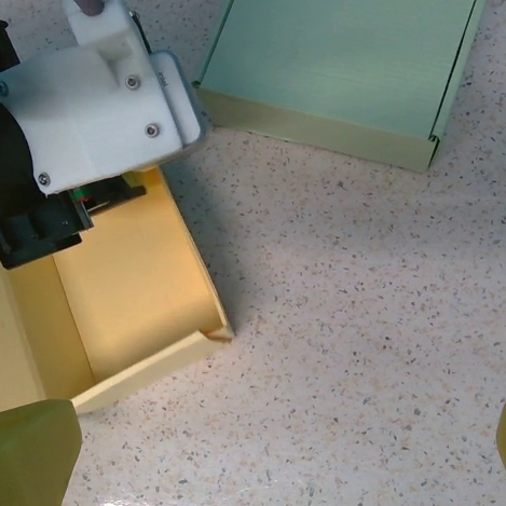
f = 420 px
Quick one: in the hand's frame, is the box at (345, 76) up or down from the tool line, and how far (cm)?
up: 6.2

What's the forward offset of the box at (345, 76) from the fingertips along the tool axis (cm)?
19.1

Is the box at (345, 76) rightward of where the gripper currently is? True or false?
True.

